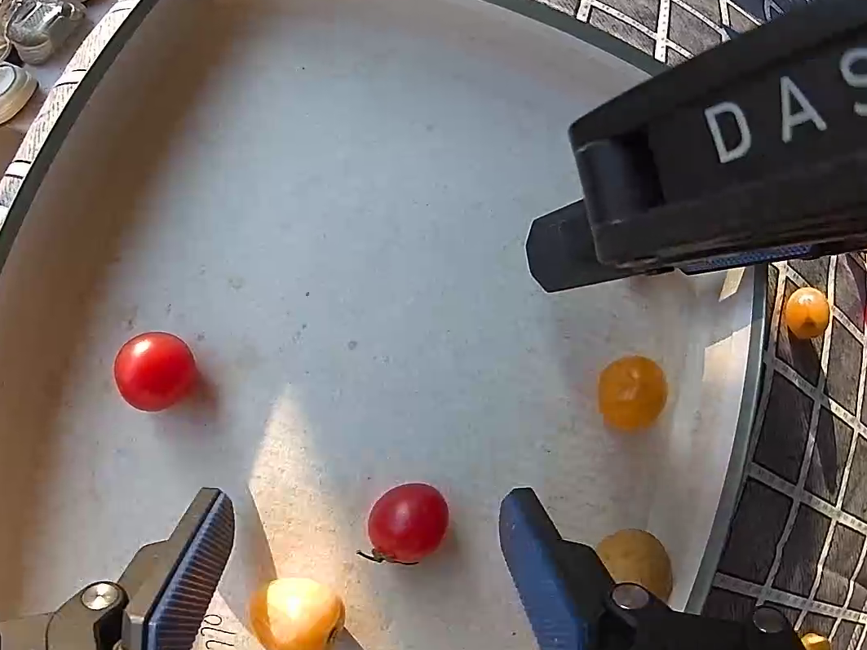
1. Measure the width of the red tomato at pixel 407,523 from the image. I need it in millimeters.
20
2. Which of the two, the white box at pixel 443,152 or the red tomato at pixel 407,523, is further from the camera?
white box
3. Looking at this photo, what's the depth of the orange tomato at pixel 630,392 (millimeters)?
127
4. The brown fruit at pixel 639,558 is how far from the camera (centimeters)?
11.7
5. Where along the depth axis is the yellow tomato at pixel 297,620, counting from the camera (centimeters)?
11.1
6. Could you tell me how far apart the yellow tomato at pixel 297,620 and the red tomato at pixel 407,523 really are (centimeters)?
3.7
